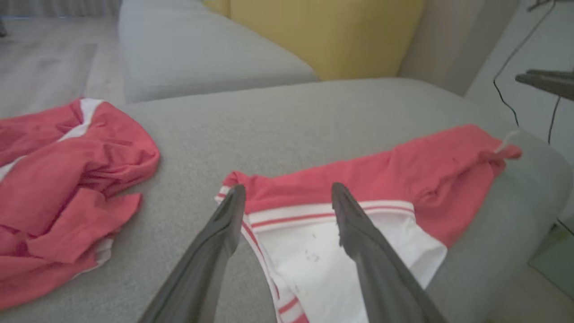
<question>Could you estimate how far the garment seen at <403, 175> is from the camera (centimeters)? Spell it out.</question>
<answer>twenty-four centimetres</answer>
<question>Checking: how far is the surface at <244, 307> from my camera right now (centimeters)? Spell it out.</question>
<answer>sixteen centimetres</answer>
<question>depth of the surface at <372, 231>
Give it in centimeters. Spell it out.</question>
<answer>eight centimetres</answer>
